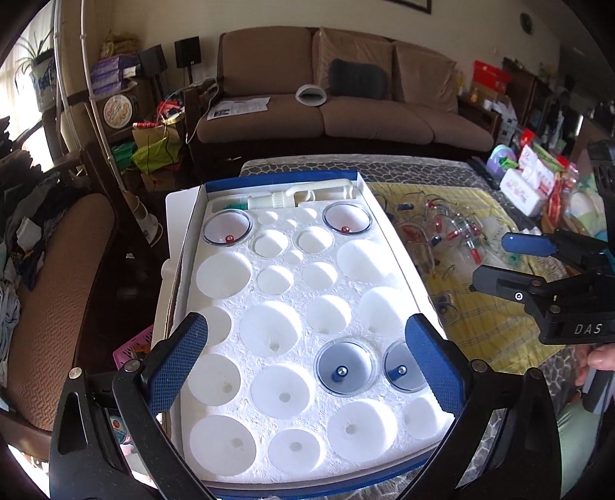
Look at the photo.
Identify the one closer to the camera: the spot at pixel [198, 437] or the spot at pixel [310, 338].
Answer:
The spot at pixel [198, 437]
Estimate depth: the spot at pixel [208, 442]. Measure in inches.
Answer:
Approx. 5.3 inches
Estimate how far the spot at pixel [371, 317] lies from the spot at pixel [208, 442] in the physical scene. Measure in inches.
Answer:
Approx. 7.9 inches
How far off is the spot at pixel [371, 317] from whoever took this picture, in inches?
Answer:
Approx. 9.3 inches
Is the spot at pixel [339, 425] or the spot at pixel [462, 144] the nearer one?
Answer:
The spot at pixel [339, 425]
